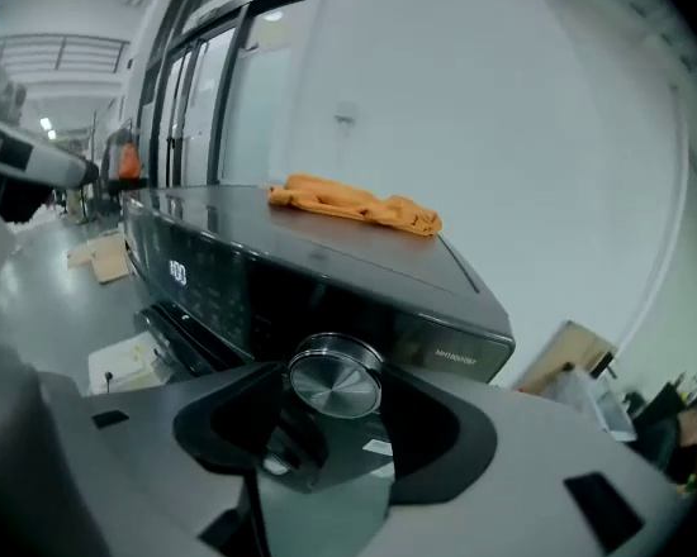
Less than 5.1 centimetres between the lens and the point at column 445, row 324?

No.

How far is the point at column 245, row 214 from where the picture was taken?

~17.9 centimetres.

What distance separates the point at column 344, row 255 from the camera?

~15.9 centimetres.

